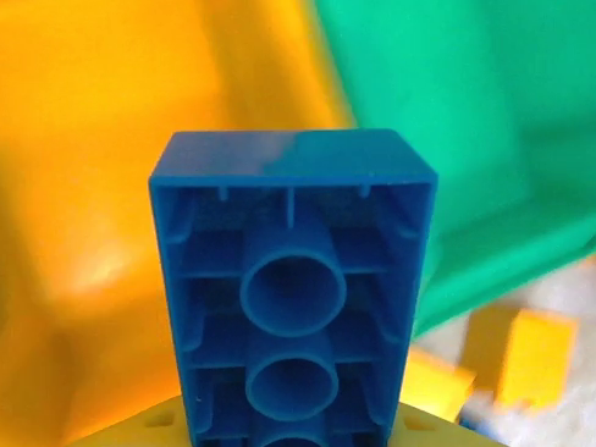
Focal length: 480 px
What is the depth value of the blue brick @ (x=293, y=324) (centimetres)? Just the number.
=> 6.3
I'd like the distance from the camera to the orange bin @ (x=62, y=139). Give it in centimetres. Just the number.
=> 18.1
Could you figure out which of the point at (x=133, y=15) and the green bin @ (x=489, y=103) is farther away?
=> green bin @ (x=489, y=103)
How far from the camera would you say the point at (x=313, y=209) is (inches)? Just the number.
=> 2.7
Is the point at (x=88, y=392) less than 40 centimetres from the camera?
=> yes
